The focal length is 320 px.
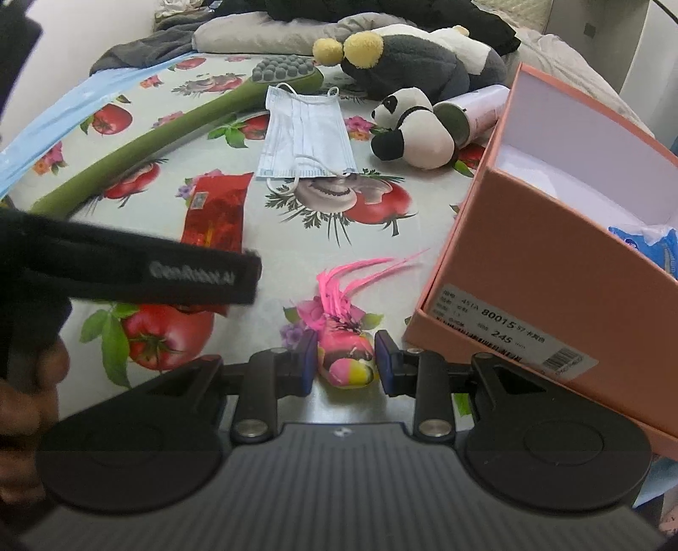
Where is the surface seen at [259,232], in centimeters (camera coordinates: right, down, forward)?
(-6.6, -2.3, 23.6)

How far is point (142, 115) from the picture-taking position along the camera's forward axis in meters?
0.359

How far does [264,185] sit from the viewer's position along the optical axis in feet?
0.891

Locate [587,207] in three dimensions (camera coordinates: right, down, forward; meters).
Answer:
(0.296, -0.067, 0.297)

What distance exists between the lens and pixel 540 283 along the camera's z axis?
106 mm

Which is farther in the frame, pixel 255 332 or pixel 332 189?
pixel 332 189

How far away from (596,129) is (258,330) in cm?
43.6

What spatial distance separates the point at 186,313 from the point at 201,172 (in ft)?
0.526

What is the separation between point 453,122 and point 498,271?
0.254 meters

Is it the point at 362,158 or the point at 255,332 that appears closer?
the point at 255,332

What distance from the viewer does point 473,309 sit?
0.135 meters

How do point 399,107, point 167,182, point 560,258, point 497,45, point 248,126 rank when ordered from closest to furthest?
point 560,258, point 167,182, point 399,107, point 248,126, point 497,45

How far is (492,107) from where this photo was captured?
1.112 ft

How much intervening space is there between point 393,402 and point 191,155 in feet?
1.007

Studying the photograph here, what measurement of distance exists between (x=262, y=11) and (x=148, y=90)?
449mm

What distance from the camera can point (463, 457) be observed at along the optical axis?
0.157ft

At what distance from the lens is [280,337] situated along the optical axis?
0.181 metres

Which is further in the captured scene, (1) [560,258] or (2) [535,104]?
(2) [535,104]

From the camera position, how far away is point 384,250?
23.1cm

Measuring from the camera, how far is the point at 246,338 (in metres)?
0.179

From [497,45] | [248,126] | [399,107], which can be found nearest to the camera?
[399,107]

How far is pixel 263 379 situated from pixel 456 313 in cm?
9.9

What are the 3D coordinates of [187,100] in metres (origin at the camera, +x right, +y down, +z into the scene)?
(-0.241, -0.246, 0.389)
